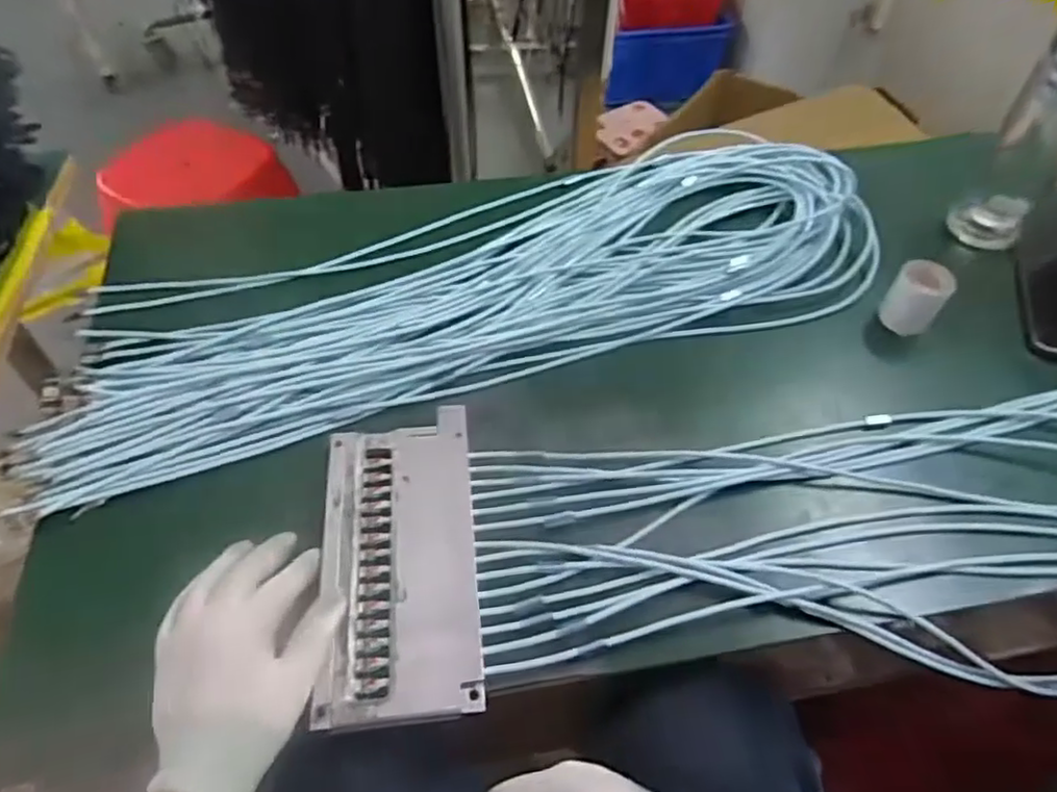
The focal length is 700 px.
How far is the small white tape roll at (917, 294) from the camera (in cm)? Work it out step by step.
Opposite edges: (939, 264), (889, 333)
True span ≈ 7.3 cm
Span in the image = sqrt((939 - 889)^2 + (333 - 264)^2) = 85 px
Distance from the camera = focal length * true span / span in the image = 700 * 7.3 / 85 = 60.1 cm
